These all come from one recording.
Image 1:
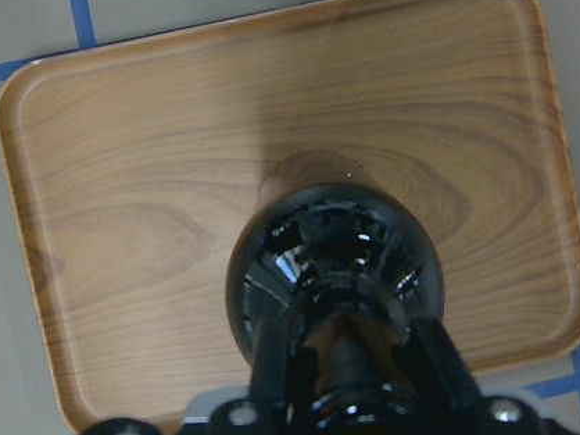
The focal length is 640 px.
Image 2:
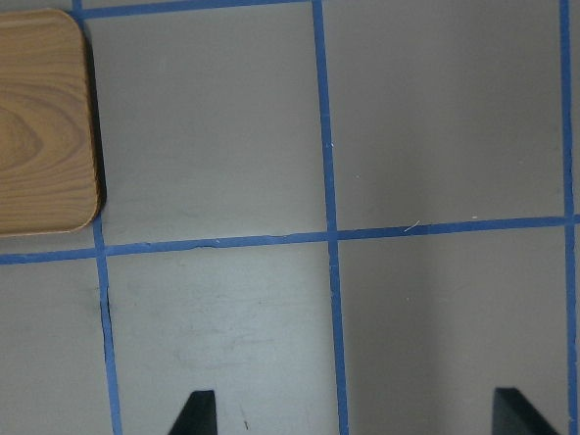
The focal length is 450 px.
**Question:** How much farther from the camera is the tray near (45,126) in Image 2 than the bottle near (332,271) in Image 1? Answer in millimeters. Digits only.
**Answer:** 275

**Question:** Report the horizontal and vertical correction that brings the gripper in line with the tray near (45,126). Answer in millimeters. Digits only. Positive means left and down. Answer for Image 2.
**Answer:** (288, -137)

